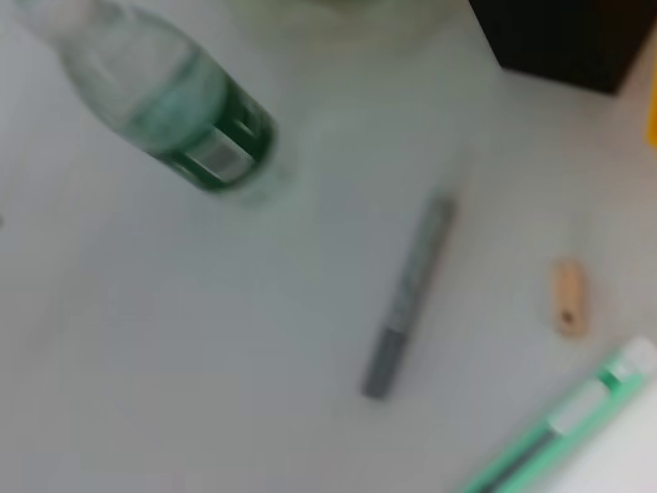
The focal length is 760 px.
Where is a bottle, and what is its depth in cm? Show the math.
Pixel: (146, 79)
Edges: (110, 128), (186, 37)
Span in the image = √((186 - 110)² + (128 - 37)²) = 119 px
Physical span ≈ 5.7 cm
Depth = focal length × physical span / span in the image = 760 × 5.7 / 119 = 36.4 cm
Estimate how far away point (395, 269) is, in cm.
39.2
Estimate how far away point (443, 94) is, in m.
0.43
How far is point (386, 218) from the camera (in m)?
0.41
